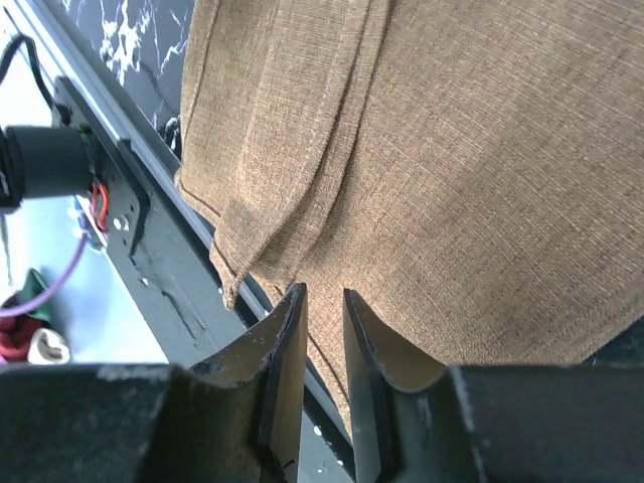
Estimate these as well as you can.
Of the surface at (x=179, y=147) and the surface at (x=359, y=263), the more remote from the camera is the surface at (x=179, y=147).
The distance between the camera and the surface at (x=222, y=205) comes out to 24.3 centimetres.
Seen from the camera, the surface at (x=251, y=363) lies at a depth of 7.8 centimetres.
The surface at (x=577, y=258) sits 12.9 centimetres from the camera.
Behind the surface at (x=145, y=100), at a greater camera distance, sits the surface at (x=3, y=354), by 25.0 centimetres.
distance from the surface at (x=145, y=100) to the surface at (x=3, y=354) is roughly 48.3 centimetres
